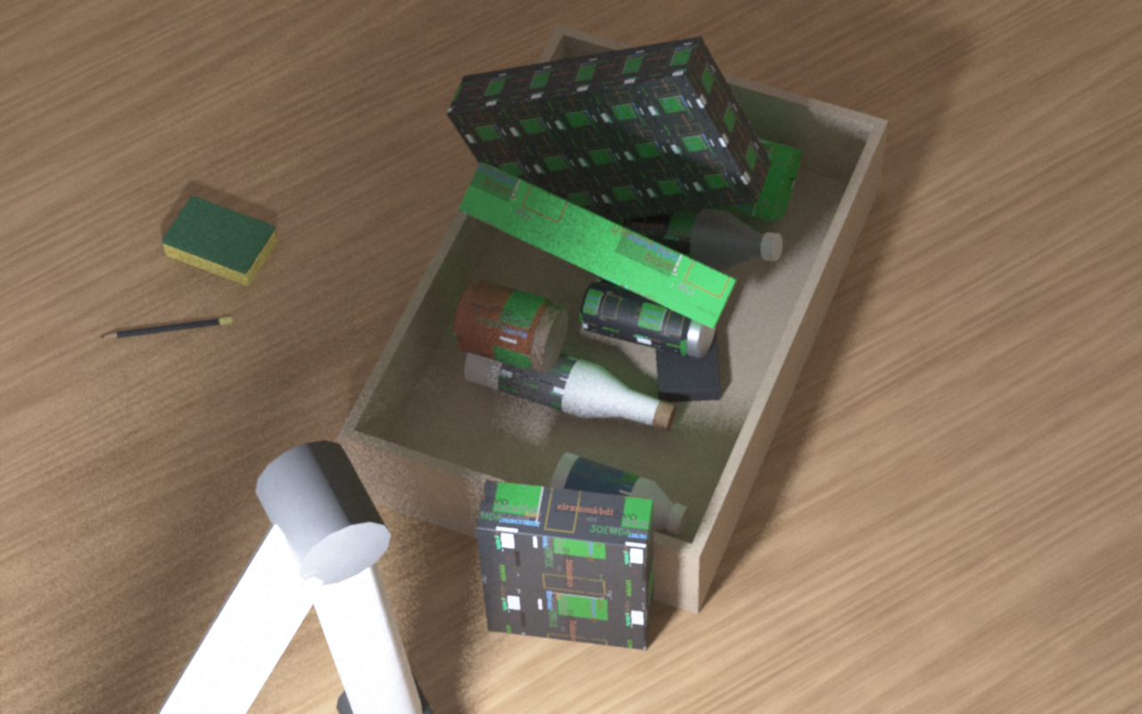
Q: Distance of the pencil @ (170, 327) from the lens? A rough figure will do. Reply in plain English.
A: The camera is separated from the pencil @ (170, 327) by 293 centimetres.
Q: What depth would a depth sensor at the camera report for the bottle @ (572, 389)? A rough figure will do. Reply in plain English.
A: Measured from the camera, the bottle @ (572, 389) is 281 centimetres away.
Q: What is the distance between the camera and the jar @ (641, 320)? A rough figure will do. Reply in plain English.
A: The jar @ (641, 320) appears at a camera distance of 283 centimetres.
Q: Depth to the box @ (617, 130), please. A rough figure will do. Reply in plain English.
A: The range from the camera to the box @ (617, 130) is 277 centimetres.
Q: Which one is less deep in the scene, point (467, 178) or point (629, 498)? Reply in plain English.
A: Between point (467, 178) and point (629, 498), the one that comes first in depth is point (629, 498).
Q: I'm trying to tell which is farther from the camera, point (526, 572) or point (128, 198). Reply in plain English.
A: Between point (526, 572) and point (128, 198), the more distant from the lens is point (128, 198).
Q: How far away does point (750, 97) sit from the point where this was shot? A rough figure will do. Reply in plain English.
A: Point (750, 97) lies at roughly 296 centimetres from the camera.
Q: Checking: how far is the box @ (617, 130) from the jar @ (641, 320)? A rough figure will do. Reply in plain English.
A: The distance of the box @ (617, 130) from the jar @ (641, 320) is about 21 centimetres.
